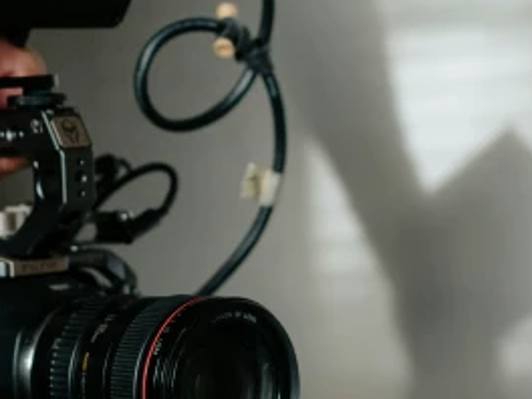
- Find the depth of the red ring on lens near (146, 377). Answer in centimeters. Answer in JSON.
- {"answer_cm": 110.0}
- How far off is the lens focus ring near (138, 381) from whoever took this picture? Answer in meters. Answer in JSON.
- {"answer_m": 1.102}
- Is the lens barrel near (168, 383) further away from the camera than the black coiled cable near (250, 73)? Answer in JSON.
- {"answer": false}
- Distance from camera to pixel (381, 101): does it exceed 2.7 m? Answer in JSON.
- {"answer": false}
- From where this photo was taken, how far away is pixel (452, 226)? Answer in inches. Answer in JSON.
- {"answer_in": 56.1}
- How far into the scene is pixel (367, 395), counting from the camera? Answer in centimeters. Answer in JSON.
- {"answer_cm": 145.2}
